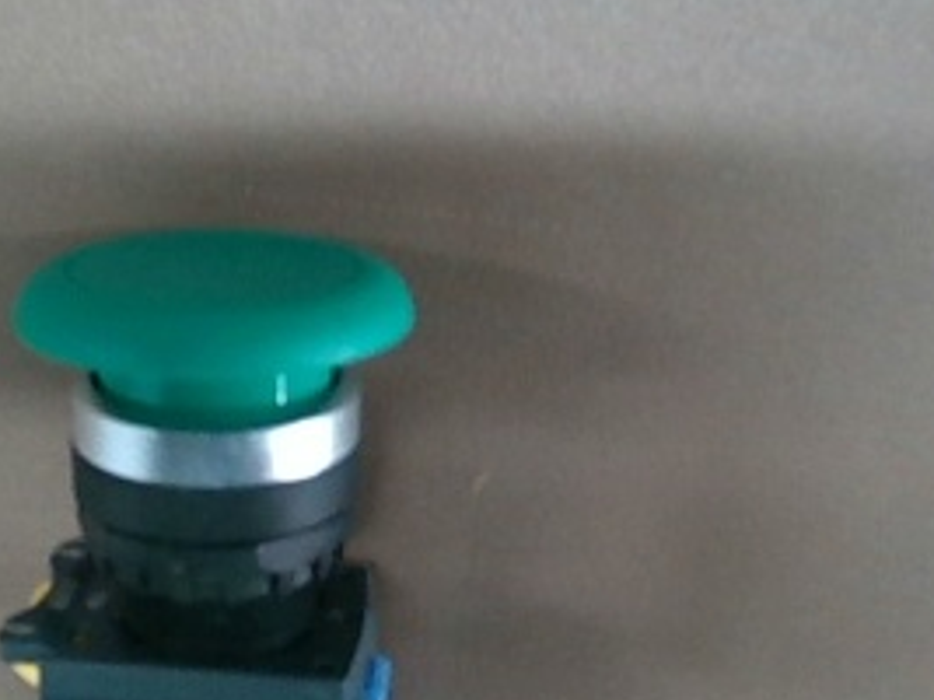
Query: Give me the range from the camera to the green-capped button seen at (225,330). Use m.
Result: Approximately 0.124 meters.
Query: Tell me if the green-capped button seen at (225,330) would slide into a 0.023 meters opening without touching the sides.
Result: no
